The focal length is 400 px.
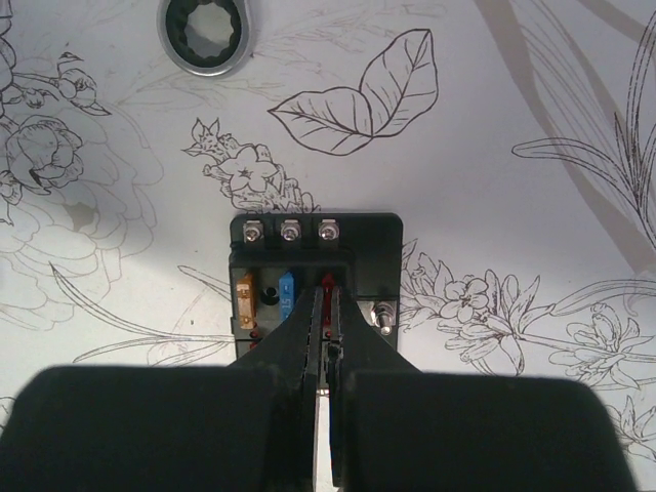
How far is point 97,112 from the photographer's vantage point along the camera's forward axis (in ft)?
0.509

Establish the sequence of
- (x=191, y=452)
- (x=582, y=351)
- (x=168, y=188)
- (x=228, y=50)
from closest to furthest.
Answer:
(x=191, y=452) < (x=228, y=50) < (x=168, y=188) < (x=582, y=351)

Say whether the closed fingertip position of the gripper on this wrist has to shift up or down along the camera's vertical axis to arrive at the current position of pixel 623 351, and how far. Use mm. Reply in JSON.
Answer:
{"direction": "down", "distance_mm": 30}

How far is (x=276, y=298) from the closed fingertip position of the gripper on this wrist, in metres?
0.023

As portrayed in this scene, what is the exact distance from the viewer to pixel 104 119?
15.6cm

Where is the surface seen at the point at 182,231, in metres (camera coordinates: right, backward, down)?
(-0.062, -0.169, -0.007)

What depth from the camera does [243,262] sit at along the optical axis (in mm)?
159

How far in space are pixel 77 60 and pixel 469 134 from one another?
153mm

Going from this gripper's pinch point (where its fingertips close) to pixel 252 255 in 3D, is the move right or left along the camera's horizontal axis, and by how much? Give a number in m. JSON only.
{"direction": "left", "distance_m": 0.026}

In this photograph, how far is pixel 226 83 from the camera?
152 millimetres

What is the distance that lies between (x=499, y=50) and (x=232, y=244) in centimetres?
12.8

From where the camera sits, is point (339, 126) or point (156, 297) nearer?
point (339, 126)

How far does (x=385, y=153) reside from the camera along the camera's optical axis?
0.160 meters

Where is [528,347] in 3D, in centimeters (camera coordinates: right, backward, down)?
(9.2, -18.6, 4.6)

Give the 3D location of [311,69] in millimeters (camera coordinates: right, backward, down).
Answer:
(-8, -151, -67)

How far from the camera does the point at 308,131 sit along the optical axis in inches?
6.20

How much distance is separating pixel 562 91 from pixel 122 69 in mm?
168

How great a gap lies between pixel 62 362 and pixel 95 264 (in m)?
0.054

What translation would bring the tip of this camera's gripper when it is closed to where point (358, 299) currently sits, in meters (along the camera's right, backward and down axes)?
(0.017, -0.023, 0.004)

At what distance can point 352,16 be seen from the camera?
146 millimetres

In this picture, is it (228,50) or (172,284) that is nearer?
(228,50)

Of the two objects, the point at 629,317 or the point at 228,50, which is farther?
the point at 629,317

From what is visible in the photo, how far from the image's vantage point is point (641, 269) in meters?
0.175

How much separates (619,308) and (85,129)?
0.788ft

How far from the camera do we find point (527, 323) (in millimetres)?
182

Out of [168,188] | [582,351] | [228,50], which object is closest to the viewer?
[228,50]

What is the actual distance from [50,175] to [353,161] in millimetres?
123
